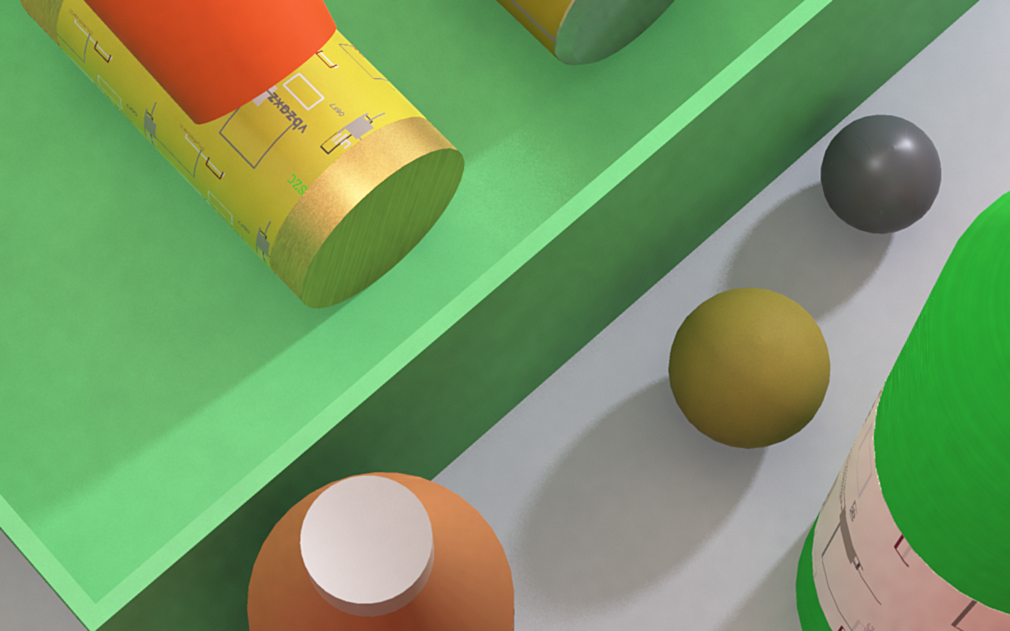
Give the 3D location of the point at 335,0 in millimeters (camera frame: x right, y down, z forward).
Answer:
(-60, -112, 755)

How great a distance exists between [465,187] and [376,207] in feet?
0.226

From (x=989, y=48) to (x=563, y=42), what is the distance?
0.159 meters

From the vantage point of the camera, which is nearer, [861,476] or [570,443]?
[861,476]

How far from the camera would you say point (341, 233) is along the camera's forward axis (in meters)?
0.660

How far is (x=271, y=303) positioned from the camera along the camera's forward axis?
2.342 feet

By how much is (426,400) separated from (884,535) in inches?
5.77

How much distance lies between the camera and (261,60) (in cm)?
61.5

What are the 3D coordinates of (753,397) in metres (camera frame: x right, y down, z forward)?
(0.077, 0.025, 0.657)

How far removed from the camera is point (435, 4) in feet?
2.475

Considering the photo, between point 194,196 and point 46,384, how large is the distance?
0.082 metres

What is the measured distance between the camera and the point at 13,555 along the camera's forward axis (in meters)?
0.686

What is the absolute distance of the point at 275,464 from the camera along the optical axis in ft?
1.876

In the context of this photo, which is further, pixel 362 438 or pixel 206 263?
pixel 206 263

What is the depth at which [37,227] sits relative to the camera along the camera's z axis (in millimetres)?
724

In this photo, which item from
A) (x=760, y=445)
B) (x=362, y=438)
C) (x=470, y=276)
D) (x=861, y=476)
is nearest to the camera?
(x=861, y=476)

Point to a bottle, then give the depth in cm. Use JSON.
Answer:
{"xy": [382, 562], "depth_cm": 48.2}

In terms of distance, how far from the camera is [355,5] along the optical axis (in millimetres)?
754
